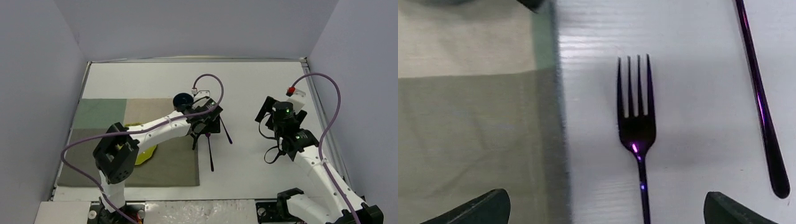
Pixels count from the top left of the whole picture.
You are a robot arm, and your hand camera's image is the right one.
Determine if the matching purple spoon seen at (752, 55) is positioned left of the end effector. Nope.
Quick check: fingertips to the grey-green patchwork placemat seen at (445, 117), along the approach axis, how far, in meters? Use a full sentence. The gripper's remaining advance to be level with the grey-green patchwork placemat seen at (445, 117) is 0.061 meters.
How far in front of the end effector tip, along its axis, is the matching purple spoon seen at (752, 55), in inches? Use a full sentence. The forward distance from the fingertips along the gripper's axis to the matching purple spoon seen at (752, 55) is 3.9 inches.
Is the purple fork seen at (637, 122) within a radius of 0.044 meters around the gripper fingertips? Nope.
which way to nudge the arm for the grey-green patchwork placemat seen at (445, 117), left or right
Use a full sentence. In this image, the grey-green patchwork placemat seen at (445, 117) sits on the gripper's left.
